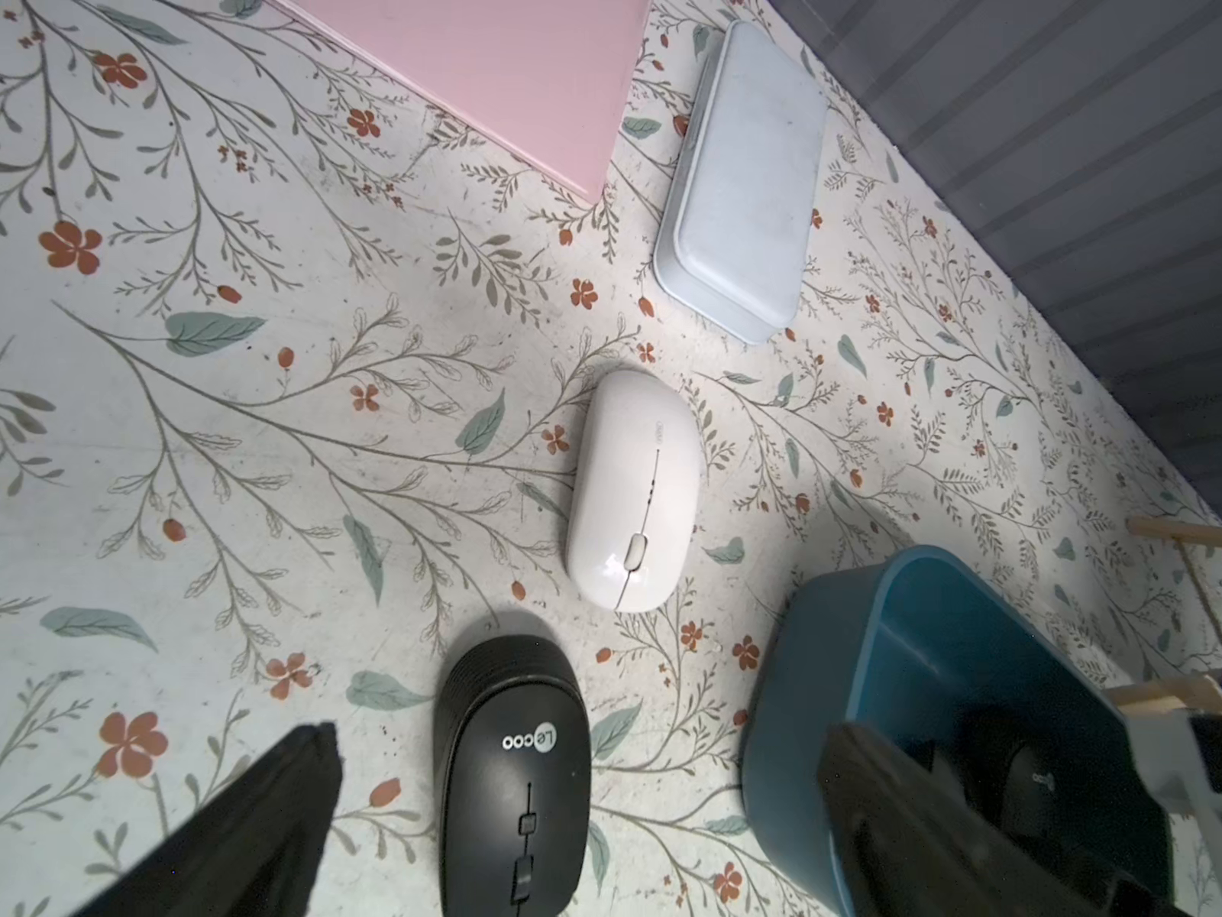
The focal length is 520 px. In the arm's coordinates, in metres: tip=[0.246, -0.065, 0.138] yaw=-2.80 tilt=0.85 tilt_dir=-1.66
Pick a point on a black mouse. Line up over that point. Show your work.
Black mouse: pixel (509, 746)
Spot straight below the gripper: (444, 681)
Offset right in the image ≈ 0.020 m
Offset up in the image ≈ -0.020 m
Image right, in the arm's axes = (cos(yaw), sin(yaw)) = (cos(-2.80), sin(-2.80)) = (-0.942, -0.335)
Image up, in the arm's axes = (-sin(yaw), cos(yaw)) = (0.335, -0.942)
Move = offset right × image right + offset up × image up = 0.020 × (-0.942, -0.335) + (-0.020) × (0.335, -0.942) = (-0.026, 0.012) m
New position = tip + move = (0.246, -0.065) + (-0.026, 0.012) = (0.220, -0.053) m
Distance to move = √((-0.026)² + 0.012²) = 0.029 m
Already lined up (within 0.02 m)? 0.029 ≥ 0.02, so no
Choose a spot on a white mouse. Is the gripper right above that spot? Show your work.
White mouse: pixel (637, 488)
Spot straight below the gripper: (444, 681)
Offset right in the image ≈ 0.076 m
Offset up in the image ≈ 0.073 m
Image right, in the arm's axes = (cos(yaw), sin(yaw)) = (cos(-2.80), sin(-2.80)) = (-0.942, -0.335)
Image up, in the arm's axes = (-sin(yaw), cos(yaw)) = (0.335, -0.942)
Move = offset right × image right + offset up × image up = 0.076 × (-0.942, -0.335) + 0.073 × (0.335, -0.942) = (-0.047, -0.094) m
New position = tip + move = (0.246, -0.065) + (-0.047, -0.094) = (0.199, -0.159) m
Distance to move = √((-0.047)² + (-0.094)²) = 0.105 m
Lined up (within 0.02 m)? 0.105 ≥ 0.02, so no
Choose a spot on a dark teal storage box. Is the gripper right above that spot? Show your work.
Dark teal storage box: pixel (902, 644)
Spot straight below the gripper: (444, 681)
Offset right in the image ≈ 0.277 m
Offset up in the image ≈ 0.004 m
Image right, in the arm's axes = (cos(yaw), sin(yaw)) = (cos(-2.80), sin(-2.80)) = (-0.942, -0.335)
Image up, in the arm's axes = (-sin(yaw), cos(yaw)) = (0.335, -0.942)
Move = offset right × image right + offset up × image up = 0.277 × (-0.942, -0.335) + 0.004 × (0.335, -0.942) = (-0.260, -0.097) m
New position = tip + move = (0.246, -0.065) + (-0.260, -0.097) = (-0.014, -0.162) m
Distance to move = √((-0.260)² + (-0.097)²) = 0.278 m
Lined up (within 0.02 m)? 0.278 ≥ 0.02, so no
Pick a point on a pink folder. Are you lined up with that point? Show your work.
Pink folder: pixel (525, 68)
Spot straight below the gripper: (444, 681)
Offset right in the image ≈ 0.025 m
Offset up in the image ≈ 0.295 m
Image right, in the arm's axes = (cos(yaw), sin(yaw)) = (cos(-2.80), sin(-2.80)) = (-0.942, -0.335)
Image up, in the arm's axes = (-sin(yaw), cos(yaw)) = (0.335, -0.942)
Move = offset right × image right + offset up × image up = 0.025 × (-0.942, -0.335) + 0.295 × (0.335, -0.942) = (0.075, -0.286) m
New position = tip + move = (0.246, -0.065) + (0.075, -0.286) = (0.321, -0.351) m
Distance to move = √(0.075² + (-0.286)²) = 0.296 m
Lined up (within 0.02 m)? 0.296 ≥ 0.02, so no
